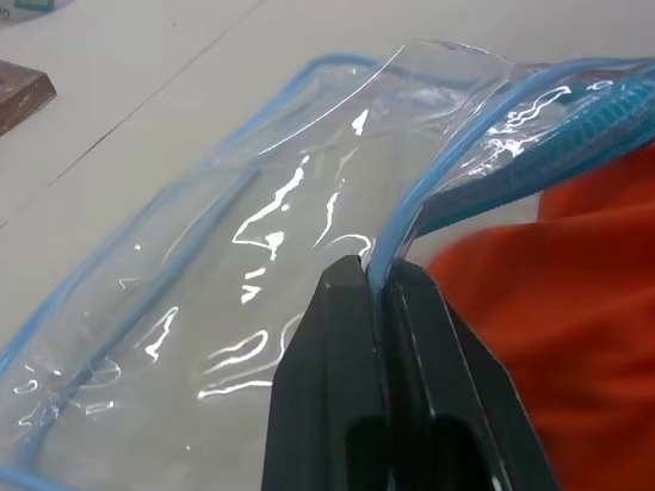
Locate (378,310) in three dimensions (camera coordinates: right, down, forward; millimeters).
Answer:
(8, 11, 77)

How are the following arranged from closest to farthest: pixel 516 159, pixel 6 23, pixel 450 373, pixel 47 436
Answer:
pixel 450 373
pixel 516 159
pixel 47 436
pixel 6 23

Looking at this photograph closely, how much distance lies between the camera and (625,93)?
4.06 inches

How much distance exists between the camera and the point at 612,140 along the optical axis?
3.84 inches

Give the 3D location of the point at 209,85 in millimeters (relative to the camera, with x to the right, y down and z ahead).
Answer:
(-80, -109, 315)

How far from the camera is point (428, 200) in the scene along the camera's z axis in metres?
0.094

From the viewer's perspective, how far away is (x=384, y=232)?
0.090 m

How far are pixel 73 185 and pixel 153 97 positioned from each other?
8.8 centimetres

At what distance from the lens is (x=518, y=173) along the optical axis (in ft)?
0.317

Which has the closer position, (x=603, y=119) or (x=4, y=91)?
(x=603, y=119)

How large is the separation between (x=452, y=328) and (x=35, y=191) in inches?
10.59

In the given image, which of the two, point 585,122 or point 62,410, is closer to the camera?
point 585,122

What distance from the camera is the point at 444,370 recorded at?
0.064 meters

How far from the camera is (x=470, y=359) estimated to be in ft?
0.219

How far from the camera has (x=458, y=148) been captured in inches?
4.35

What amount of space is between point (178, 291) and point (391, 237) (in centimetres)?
13.1

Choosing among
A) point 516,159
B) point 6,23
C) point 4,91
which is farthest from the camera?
point 6,23

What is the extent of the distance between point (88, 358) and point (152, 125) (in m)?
0.167

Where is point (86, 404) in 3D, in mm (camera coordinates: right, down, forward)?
(-86, 57, 164)

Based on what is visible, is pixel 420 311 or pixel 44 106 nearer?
pixel 420 311

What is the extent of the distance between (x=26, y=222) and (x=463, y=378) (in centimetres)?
25.6

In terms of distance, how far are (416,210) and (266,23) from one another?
1.078ft

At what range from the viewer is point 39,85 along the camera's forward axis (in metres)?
0.301
